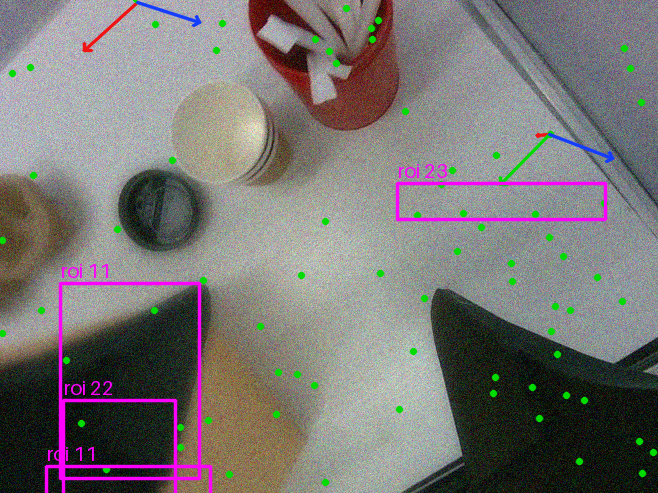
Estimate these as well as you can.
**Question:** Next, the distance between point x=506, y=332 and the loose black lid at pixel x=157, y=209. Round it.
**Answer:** about 17 inches

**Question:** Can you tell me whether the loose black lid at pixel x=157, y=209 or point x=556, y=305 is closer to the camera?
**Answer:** point x=556, y=305

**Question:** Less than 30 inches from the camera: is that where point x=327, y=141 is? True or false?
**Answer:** true

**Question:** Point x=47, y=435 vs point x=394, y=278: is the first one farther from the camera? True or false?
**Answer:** false

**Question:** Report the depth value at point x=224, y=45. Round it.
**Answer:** about 18 inches

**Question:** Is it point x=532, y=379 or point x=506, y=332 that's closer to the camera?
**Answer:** point x=532, y=379

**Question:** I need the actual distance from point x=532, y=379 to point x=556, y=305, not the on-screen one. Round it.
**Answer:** about 15 inches

